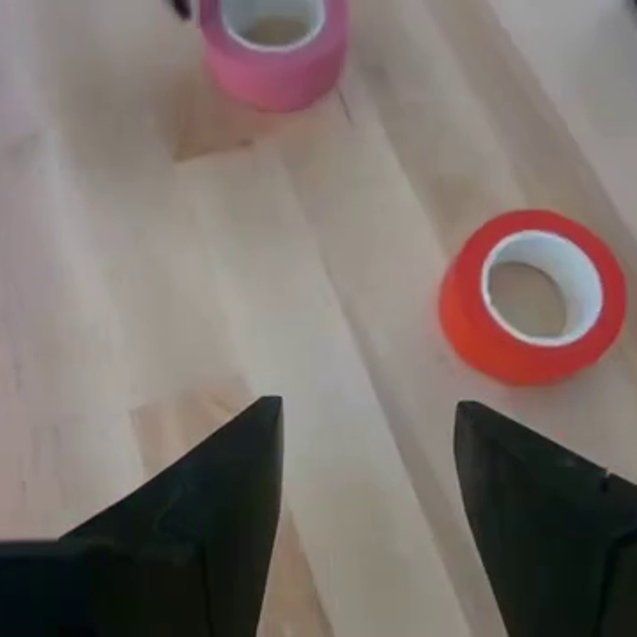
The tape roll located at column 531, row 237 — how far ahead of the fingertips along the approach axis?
About 10.9 cm

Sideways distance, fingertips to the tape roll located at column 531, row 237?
Right 6.7 cm

